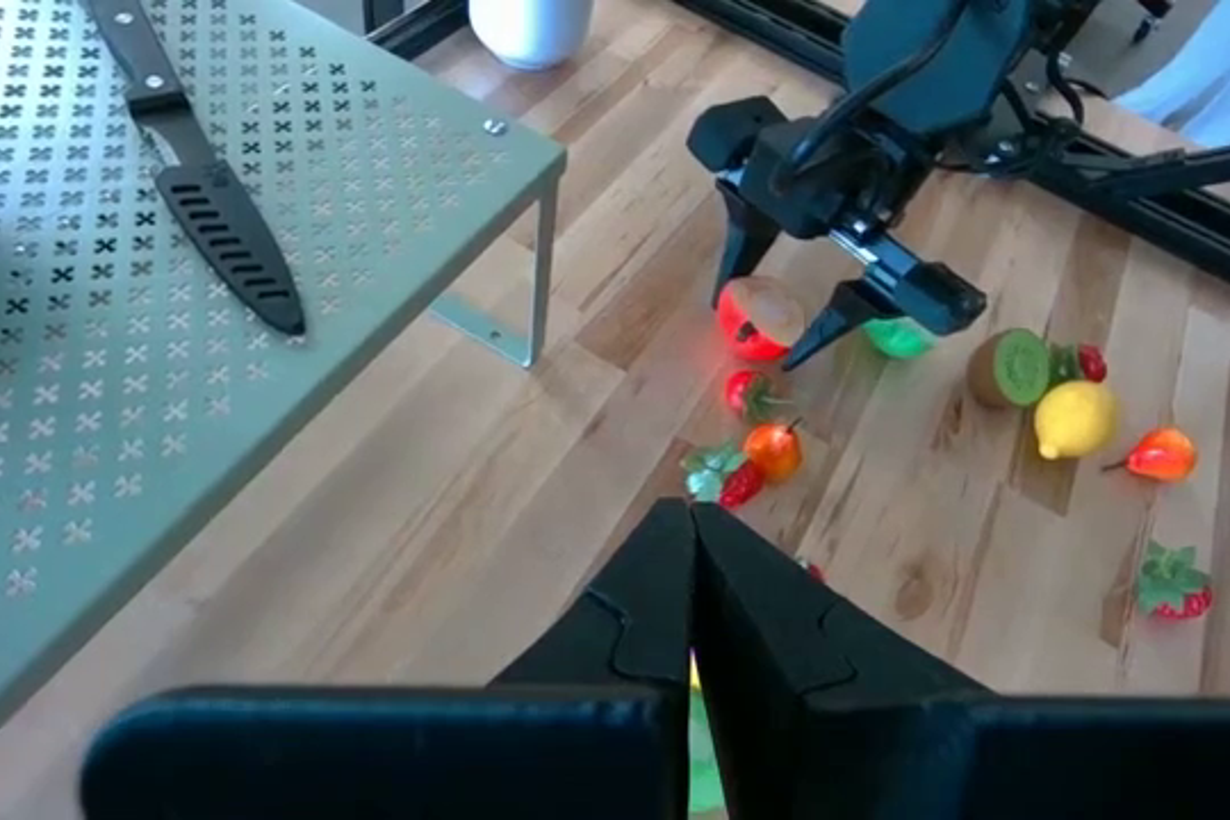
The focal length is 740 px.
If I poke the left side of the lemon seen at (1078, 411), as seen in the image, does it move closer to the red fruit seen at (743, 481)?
no
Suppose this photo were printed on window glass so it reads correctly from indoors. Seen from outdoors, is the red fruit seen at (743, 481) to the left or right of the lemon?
right
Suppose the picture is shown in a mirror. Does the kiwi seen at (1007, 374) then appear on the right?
no
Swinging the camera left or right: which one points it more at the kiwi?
right
